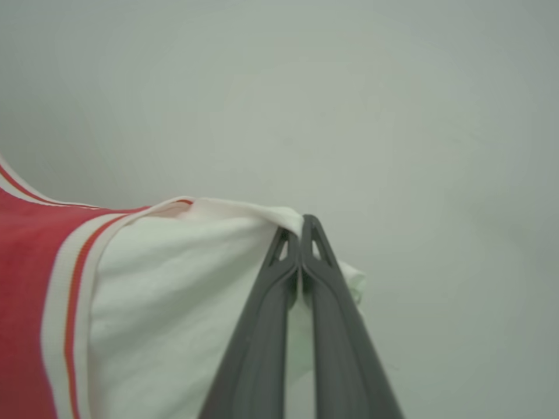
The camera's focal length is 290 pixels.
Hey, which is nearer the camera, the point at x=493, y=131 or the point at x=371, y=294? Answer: the point at x=493, y=131
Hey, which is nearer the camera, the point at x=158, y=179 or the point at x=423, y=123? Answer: the point at x=423, y=123
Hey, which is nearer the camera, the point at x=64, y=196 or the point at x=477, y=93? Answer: the point at x=477, y=93
